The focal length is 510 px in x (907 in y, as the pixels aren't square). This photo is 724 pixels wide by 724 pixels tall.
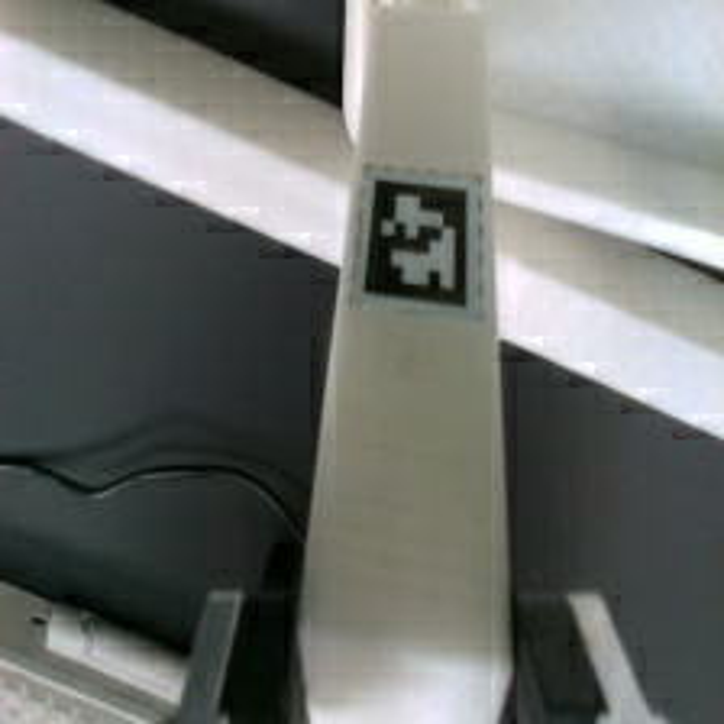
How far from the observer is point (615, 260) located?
7.39 inches

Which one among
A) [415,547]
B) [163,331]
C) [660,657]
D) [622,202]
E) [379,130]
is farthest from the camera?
[660,657]

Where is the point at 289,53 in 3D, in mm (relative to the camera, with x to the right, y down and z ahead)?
(-30, -65, 196)

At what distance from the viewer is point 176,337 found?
0.863 feet

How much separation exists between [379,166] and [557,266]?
4.00 inches

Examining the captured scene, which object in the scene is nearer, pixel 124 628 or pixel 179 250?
pixel 179 250

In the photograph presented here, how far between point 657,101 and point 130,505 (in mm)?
311

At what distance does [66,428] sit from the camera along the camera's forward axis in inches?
12.03

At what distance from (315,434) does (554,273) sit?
140 millimetres

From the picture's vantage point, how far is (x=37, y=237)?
0.251m

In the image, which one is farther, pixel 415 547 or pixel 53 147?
pixel 53 147

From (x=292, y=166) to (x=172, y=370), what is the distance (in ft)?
0.424

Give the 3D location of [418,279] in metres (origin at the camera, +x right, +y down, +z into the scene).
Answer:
(0.010, -0.008, 0.095)

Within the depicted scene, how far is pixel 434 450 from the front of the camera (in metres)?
0.083

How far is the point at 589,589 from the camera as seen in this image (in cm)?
29.0

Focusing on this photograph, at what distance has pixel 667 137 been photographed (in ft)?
0.605

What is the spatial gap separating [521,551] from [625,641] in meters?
0.076

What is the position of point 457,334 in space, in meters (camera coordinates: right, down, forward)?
(0.016, -0.002, 0.091)

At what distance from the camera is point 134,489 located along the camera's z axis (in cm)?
32.0

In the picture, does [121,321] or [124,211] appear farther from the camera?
[121,321]

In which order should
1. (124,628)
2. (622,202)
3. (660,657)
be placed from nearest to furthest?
(622,202) → (660,657) → (124,628)

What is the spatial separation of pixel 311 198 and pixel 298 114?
2.1cm

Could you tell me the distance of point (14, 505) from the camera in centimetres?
34.9
